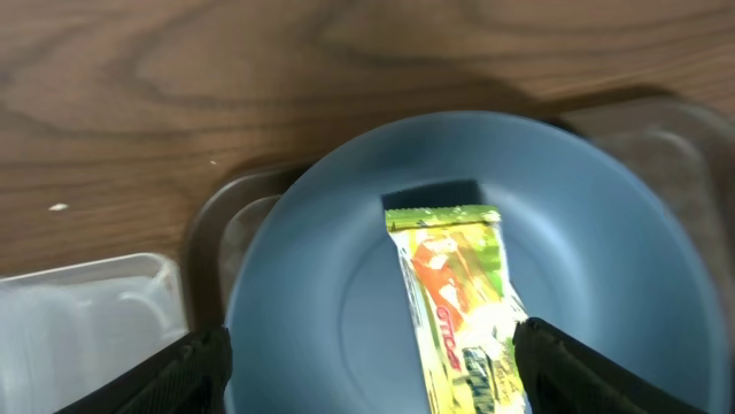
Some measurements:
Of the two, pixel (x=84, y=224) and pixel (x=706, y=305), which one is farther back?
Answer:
My answer is pixel (x=84, y=224).
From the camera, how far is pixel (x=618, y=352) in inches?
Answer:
Estimated at 7.0 in.
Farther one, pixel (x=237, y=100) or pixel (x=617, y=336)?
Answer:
The more distant is pixel (x=237, y=100).
